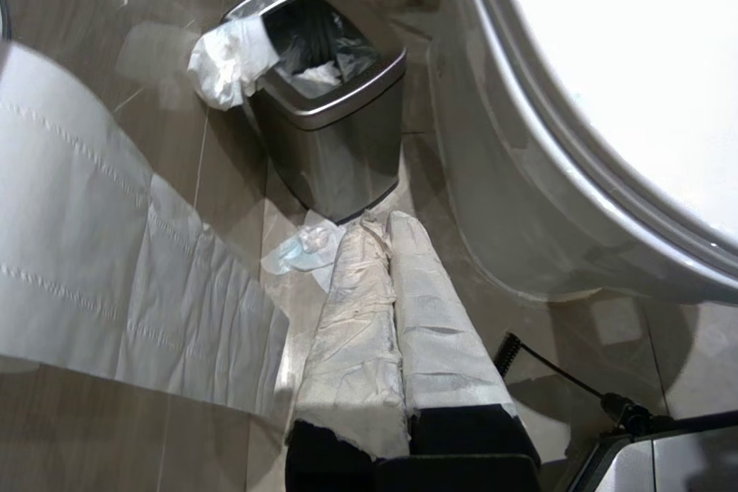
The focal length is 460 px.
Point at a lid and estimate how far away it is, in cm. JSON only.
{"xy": [666, 68], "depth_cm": 33.3}
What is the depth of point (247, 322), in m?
0.35
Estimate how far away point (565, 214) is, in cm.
38.6
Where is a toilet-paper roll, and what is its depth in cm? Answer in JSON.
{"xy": [58, 265], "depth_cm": 15.5}
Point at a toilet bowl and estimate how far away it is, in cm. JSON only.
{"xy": [612, 95], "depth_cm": 32.7}
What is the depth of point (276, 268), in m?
0.81
